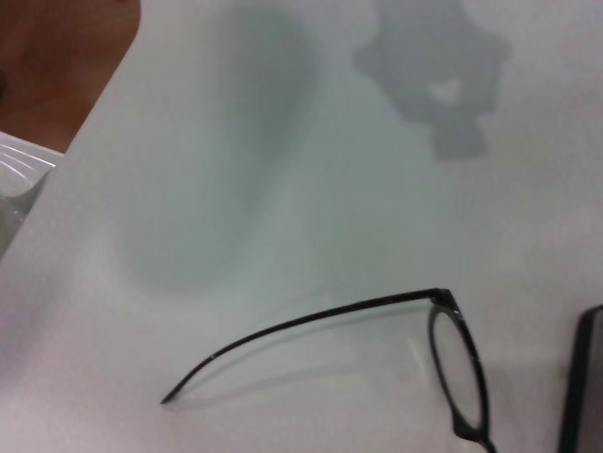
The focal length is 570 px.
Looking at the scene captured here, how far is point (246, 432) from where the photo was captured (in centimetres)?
29.3

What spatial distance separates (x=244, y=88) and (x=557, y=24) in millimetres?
216

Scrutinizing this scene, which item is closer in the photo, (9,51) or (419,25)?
(419,25)

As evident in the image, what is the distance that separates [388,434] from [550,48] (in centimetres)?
26.8

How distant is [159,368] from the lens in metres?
0.307

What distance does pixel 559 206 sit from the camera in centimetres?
33.5

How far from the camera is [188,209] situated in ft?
1.107

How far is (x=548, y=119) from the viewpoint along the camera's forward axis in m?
0.358

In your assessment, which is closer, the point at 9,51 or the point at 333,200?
the point at 333,200

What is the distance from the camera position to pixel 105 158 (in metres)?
0.346

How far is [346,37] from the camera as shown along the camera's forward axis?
1.269ft

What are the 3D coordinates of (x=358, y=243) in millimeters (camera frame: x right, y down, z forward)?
(29, 9, 331)

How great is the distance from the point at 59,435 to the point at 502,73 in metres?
0.338

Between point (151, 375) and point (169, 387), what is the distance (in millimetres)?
12

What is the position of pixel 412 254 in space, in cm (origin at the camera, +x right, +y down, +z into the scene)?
(6.0, 1.5, 32.7)

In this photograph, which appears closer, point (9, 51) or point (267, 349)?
point (267, 349)

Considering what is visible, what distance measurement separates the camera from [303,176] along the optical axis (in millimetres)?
345

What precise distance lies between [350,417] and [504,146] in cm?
18.6

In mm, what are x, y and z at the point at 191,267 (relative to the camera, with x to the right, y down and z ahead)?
(-66, 23, 326)

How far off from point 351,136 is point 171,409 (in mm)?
190

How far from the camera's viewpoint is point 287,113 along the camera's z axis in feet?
1.182
